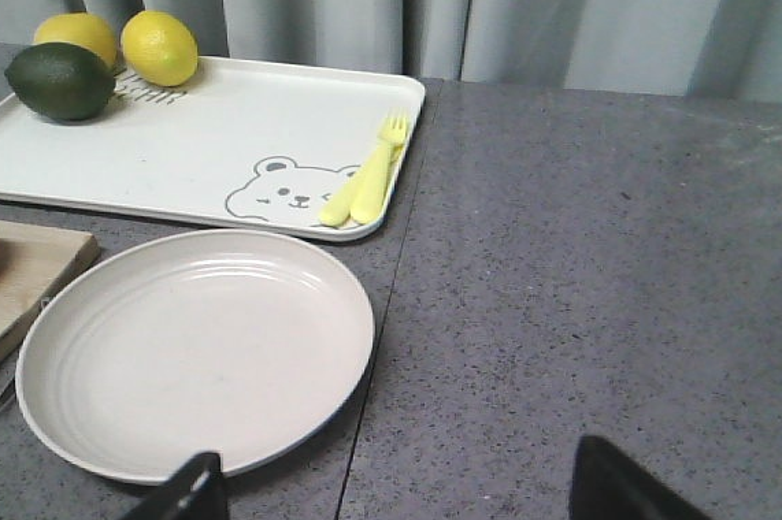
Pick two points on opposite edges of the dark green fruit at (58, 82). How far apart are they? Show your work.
Real size ≈ 6.6 cm
Opposite edges: (43, 114), (77, 45)
Size in pixels = √((77 - 43)² + (114 - 45)²) = 77 px
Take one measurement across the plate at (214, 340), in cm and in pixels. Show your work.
Real size ≈ 19.3 cm
Opposite edges: (17, 376), (373, 333)
Size in pixels = √((373 - 17)² + (376 - 333)²) = 359 px
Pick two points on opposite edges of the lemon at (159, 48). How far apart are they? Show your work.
Real size ≈ 6.3 cm
Opposite edges: (134, 70), (185, 26)
Size in pixels = √((185 - 134)² + (70 - 26)²) = 67 px
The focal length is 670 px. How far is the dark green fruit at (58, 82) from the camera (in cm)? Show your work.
Depth = focal length × real size / size in pixels = 670 × 6.6 / 77 = 57.4 cm
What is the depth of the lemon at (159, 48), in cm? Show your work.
Depth = focal length × real size / size in pixels = 670 × 6.3 / 67 = 63.0 cm
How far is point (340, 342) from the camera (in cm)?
41.0
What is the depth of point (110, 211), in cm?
51.4
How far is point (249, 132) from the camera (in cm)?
61.2
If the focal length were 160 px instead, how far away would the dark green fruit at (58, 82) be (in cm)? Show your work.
Depth = focal length × real size / size in pixels = 160 × 6.6 / 77 = 13.7 cm
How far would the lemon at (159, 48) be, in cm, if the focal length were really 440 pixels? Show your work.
Depth = focal length × real size / size in pixels = 440 × 6.3 / 67 = 41.4 cm
